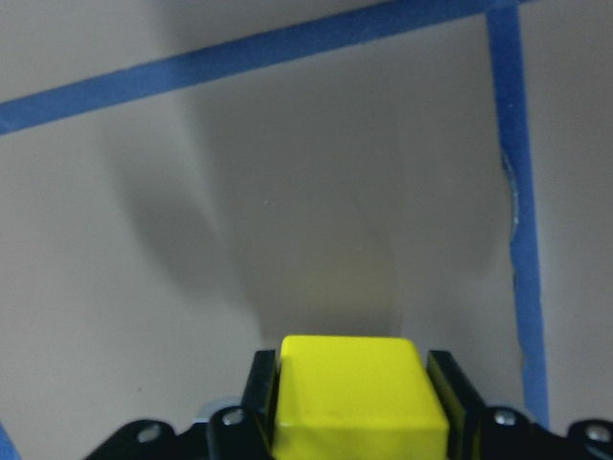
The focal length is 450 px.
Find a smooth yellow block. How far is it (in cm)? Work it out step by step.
Position in the image: (358, 400)
Opposite edges: (279, 397), (436, 397)
Size in the image = 436 - 279 = 157 px
Physical size ≈ 4.6 cm
Depth = focal length × physical size / size in the image = 450 × 4.6 / 157 = 13.2 cm
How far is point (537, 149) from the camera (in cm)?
16.2
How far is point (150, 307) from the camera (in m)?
0.189
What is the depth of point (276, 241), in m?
0.178
